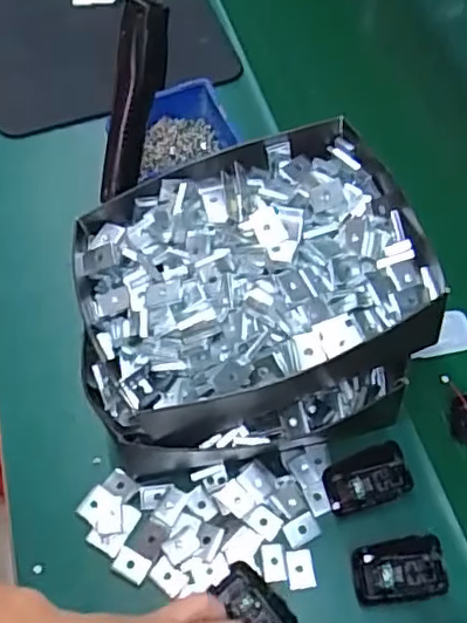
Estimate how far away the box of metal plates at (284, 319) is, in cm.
55.4
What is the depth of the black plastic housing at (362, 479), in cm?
54.6
